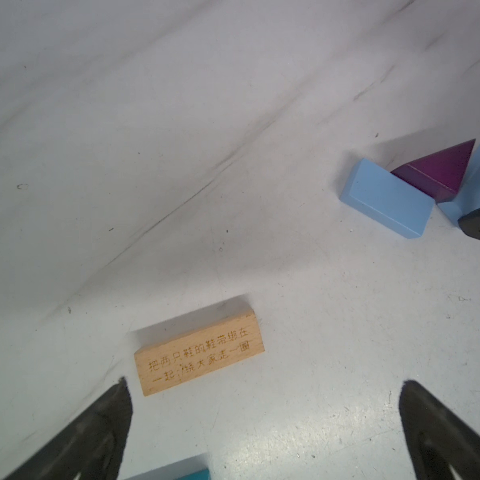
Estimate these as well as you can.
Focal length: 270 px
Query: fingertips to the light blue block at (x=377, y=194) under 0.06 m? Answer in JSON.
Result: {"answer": false}
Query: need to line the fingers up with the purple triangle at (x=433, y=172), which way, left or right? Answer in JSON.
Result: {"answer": "right"}
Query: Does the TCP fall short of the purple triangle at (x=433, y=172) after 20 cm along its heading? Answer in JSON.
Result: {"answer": false}
